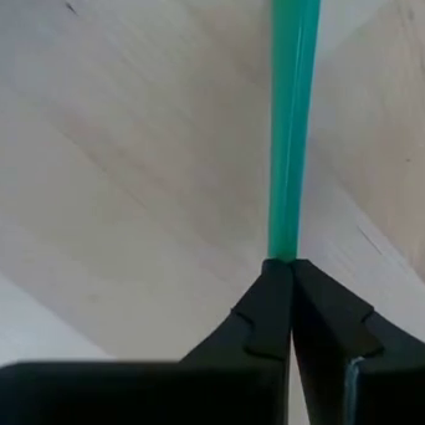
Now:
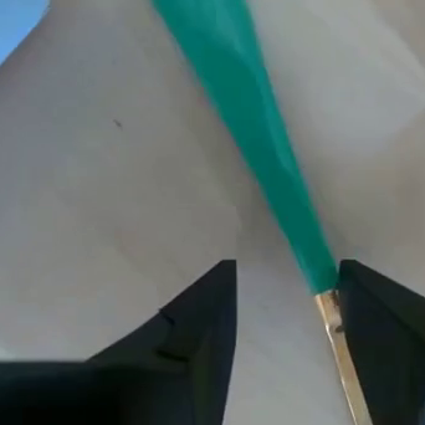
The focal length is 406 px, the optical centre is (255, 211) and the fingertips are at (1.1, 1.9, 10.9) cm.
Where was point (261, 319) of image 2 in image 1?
[218, 219]
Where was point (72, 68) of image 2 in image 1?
out of view
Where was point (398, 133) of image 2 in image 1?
[364, 24]
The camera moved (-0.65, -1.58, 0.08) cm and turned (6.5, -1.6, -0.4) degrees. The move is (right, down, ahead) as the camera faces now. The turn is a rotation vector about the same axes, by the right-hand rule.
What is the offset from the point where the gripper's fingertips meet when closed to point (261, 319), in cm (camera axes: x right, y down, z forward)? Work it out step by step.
Same point in image 1: (218, 219)
Lens distortion: small
Without the rotation = (218, 219) rotated by (-6.5, 1.6, 0.4) degrees = (229, 265)
Parallax in y = 265 - 319 = -54 px
Pixels from centre = 265 - 211 = 54 px
Depth = (focal length * move down - pixels from centre * move ahead) / parallax = (406 * (-1.58) - 54 * 0.08) / (-54) = (-641.48 - 4.32) / (-54) = -645.8 / (-54) = 12.0 cm
Right of the camera = (x - centre x) * depth / focal length = (261 - 255) * 12.0 / 406 = 0.2 cm
Down from the camera = (y - centre y) * depth / focal length = (319 - 211) * 12.0 / 406 = 3.2 cm
From the fingertips = (right, down, depth) - fingertips = (0.2, 3.2, 12.0) - (1.1, 1.9, 10.9) = (-0.9, 1.3, 1.1) cm
Would closing now pinch that exact spot? maybe
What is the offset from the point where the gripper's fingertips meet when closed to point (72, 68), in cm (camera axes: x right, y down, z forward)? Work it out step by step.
Same point in image 1: out of view, so can't triangulate
Depth by eye: about 10.2 cm
Right of the camera = (x - centre x) * depth / focal length = (72 - 255) * 10.2 / 406 = -4.6 cm
Down from the camera = (y - centre y) * depth / focal length = (68 - 211) * 10.2 / 406 = -3.6 cm
From the fingertips = (right, down, depth) - fingertips = (-4.6, -3.6, 10.2) - (1.1, 1.9, 10.9) = (-5.7, -5.5, -0.7) cm
Would closing now pinch that exact spot? no
